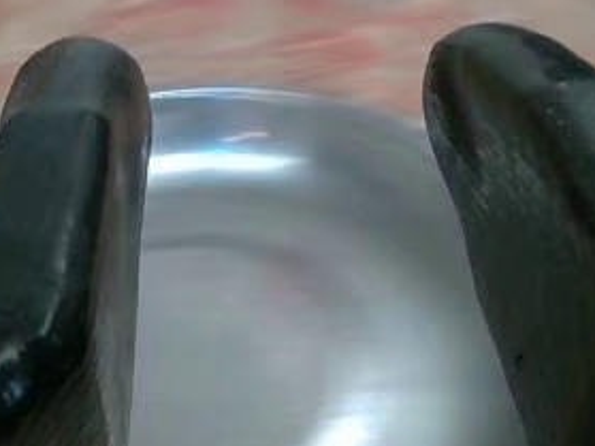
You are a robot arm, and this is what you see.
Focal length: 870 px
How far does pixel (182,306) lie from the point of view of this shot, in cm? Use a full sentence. In camera coordinates, pixel (182,306) has a depth of 24.6 cm.
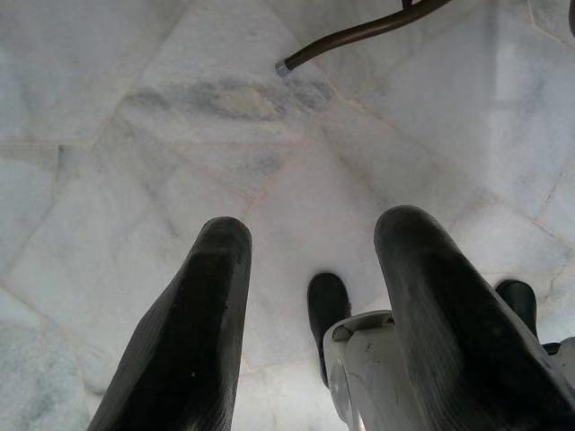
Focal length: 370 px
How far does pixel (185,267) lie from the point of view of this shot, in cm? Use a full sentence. In camera coordinates, pixel (185,267) has a depth of 7.6 cm.
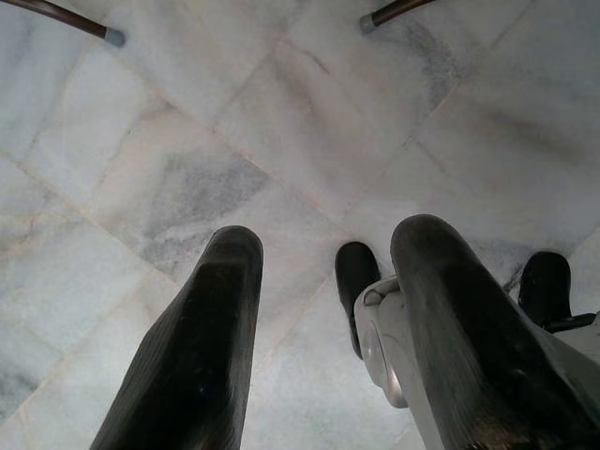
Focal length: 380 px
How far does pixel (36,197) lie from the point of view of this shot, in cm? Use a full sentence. In camera coordinates, pixel (36,197) has a depth of 67.9 cm.
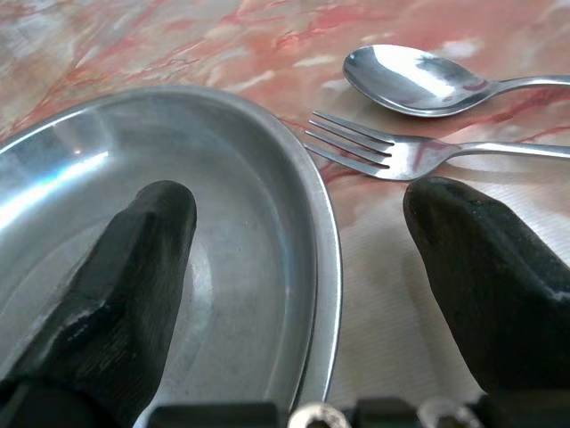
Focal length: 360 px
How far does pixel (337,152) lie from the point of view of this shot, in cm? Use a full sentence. In camera coordinates, pixel (337,152) has a depth of 13.9 cm.
